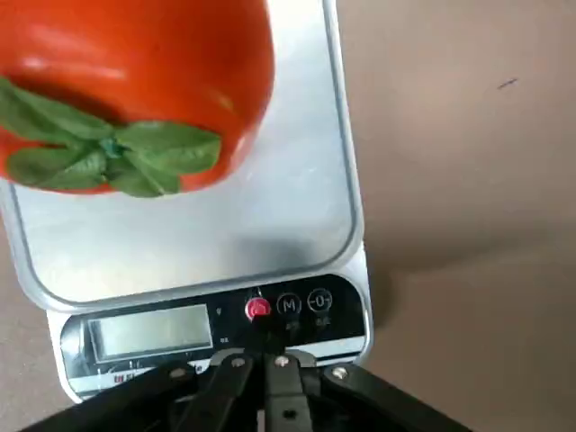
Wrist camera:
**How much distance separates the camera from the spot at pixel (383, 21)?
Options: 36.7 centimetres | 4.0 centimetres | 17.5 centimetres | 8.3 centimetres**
17.5 centimetres

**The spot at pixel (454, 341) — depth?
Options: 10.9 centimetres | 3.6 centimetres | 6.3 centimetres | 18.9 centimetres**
18.9 centimetres

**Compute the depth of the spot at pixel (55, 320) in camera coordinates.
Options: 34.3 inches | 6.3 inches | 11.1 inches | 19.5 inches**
6.3 inches

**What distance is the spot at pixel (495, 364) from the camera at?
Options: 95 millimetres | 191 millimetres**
191 millimetres

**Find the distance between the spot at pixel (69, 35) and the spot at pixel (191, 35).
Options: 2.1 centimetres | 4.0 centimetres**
2.1 centimetres

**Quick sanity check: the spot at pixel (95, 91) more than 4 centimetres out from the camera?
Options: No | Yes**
Yes

